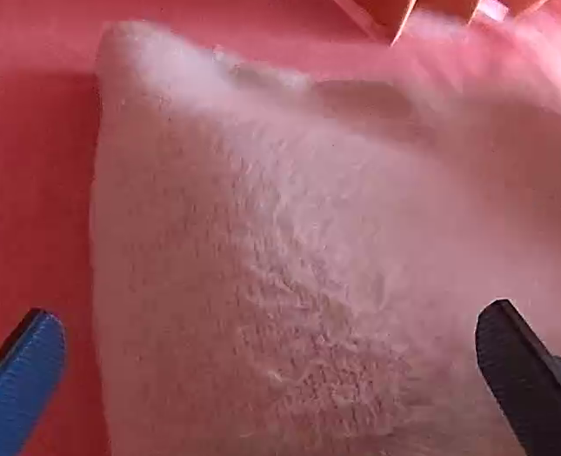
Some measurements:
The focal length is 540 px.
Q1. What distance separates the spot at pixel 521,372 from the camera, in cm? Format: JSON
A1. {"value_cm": 9.7}

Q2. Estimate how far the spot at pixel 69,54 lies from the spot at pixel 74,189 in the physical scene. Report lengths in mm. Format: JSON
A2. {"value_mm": 112}

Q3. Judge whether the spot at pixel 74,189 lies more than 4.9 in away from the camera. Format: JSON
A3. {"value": true}

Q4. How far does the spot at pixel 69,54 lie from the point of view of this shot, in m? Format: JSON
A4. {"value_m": 0.303}

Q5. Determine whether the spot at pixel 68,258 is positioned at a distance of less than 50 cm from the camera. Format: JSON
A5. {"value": true}

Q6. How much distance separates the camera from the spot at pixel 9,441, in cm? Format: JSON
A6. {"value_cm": 8.4}

